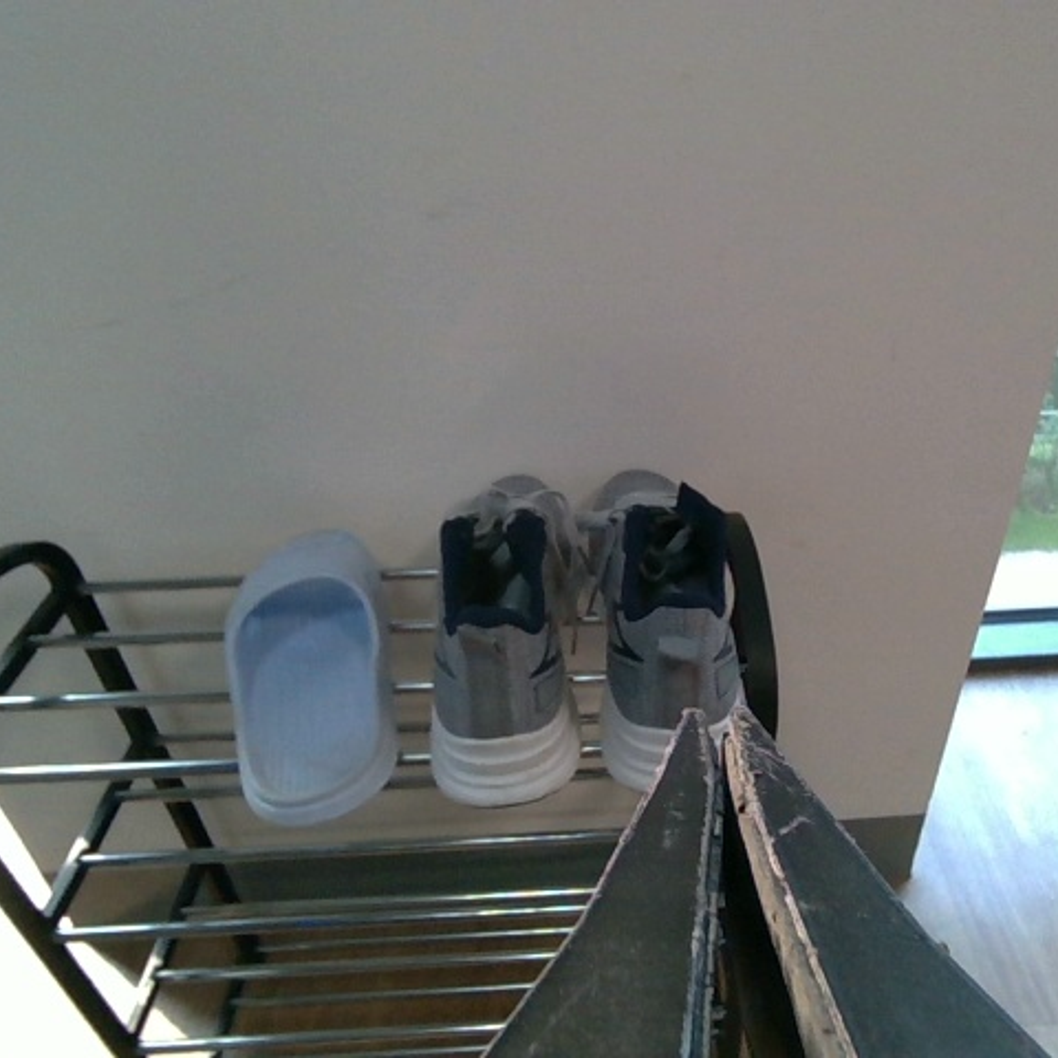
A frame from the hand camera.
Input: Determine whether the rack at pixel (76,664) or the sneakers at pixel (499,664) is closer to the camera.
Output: The sneakers.
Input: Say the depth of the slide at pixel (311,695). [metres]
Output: 0.505 m.
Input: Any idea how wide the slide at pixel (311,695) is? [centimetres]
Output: 9.2 cm.
